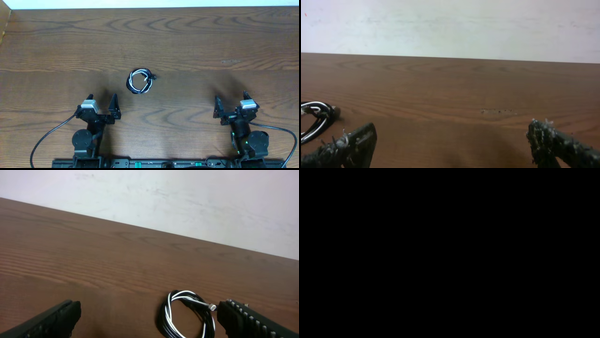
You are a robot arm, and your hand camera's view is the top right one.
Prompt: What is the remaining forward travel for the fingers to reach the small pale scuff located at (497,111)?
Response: 8.5 inches.

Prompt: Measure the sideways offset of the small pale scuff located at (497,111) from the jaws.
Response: Right 4.3 inches.

